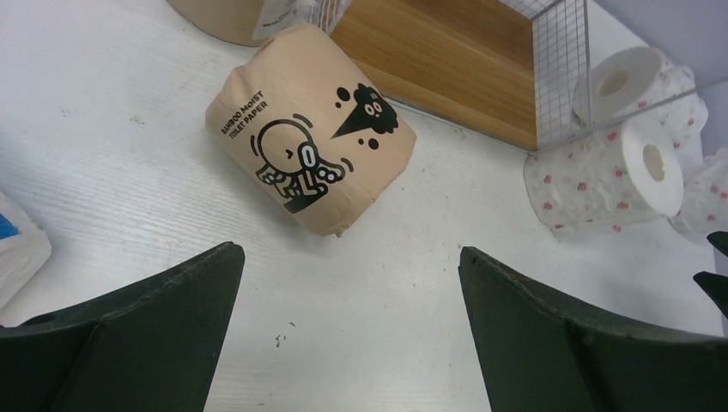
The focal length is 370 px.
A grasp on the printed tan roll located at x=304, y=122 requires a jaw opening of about 110mm.
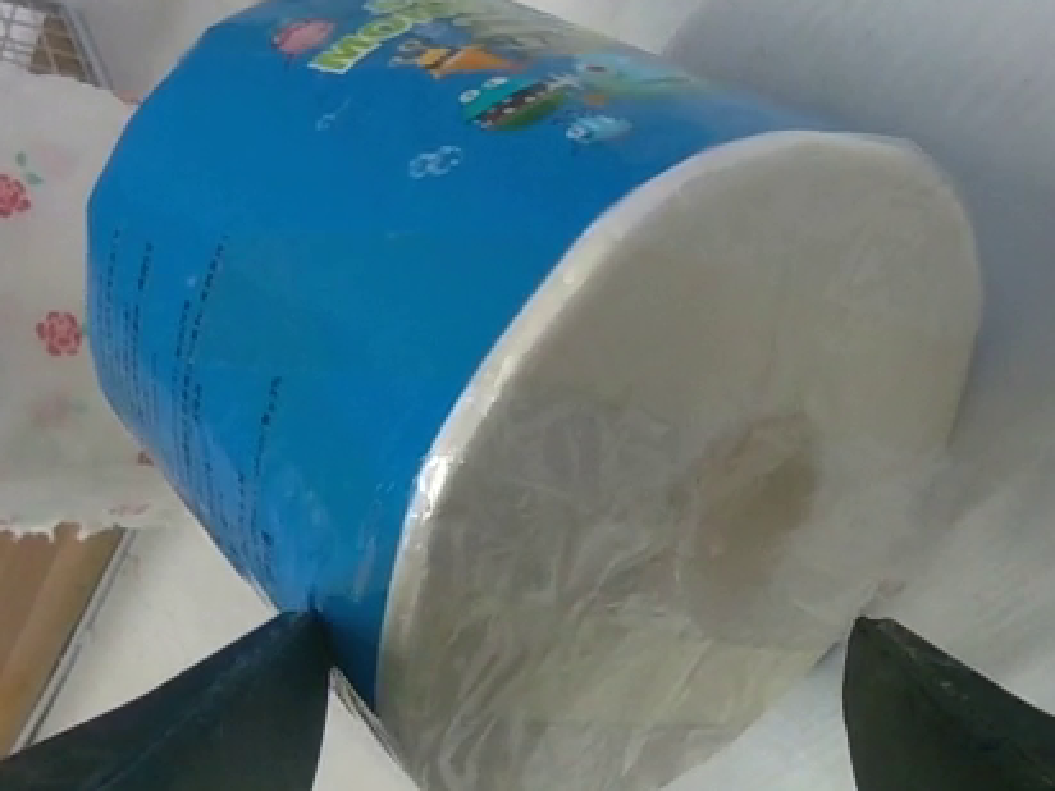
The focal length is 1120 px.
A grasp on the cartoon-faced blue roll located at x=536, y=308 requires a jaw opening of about 95mm.
